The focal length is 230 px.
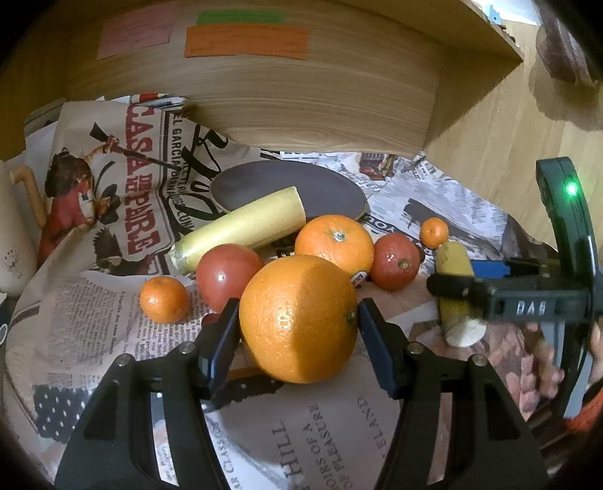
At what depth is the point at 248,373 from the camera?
0.374 ft

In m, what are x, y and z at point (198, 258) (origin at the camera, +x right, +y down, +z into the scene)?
(-0.077, 0.011, 0.160)

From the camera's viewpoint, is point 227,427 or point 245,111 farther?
point 245,111

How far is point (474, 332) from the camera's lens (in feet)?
0.405

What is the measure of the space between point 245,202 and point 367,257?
0.162 metres

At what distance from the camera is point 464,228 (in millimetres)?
308

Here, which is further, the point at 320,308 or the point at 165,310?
the point at 165,310

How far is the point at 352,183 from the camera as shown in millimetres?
320

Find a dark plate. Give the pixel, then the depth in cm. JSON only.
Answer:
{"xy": [326, 192], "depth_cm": 31.0}

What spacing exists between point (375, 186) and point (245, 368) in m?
0.365

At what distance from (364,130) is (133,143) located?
414 mm

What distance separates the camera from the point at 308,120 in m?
0.387

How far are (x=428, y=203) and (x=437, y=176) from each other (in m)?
0.149

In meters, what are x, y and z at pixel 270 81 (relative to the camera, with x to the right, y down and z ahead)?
(-0.052, -0.276, 0.324)

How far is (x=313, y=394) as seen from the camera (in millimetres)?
108

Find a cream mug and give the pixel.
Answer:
(15, 241)

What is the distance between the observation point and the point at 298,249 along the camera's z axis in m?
0.177

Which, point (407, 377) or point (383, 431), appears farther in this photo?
point (383, 431)

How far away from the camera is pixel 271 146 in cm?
39.9
